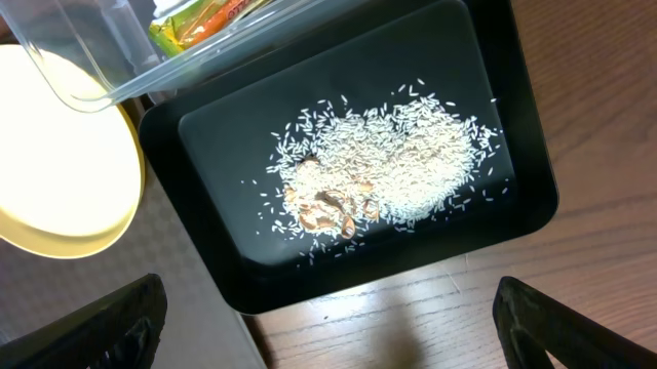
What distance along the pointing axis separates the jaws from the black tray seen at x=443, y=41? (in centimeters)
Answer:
around 19.4 cm
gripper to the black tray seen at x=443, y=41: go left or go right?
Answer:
right
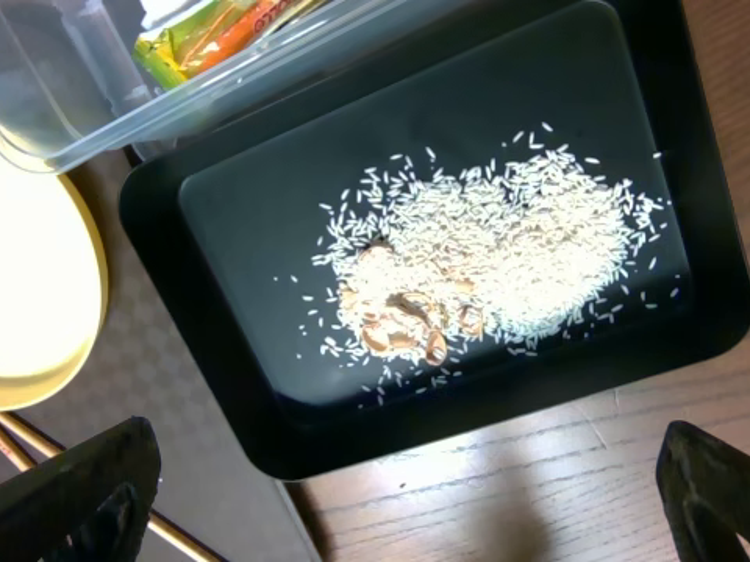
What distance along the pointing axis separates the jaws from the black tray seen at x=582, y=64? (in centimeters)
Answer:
around 19.4 cm
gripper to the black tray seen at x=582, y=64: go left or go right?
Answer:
right
